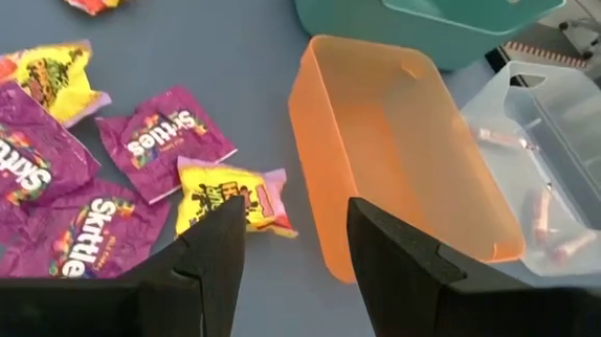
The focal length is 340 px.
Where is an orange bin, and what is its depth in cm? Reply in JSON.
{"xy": [390, 153], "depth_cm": 32.1}
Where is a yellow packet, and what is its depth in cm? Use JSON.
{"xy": [46, 68], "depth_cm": 22.7}
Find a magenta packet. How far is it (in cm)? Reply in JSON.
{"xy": [169, 131], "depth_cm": 24.6}
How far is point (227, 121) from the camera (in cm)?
27.7
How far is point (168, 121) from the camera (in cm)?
25.0
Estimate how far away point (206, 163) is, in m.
0.24
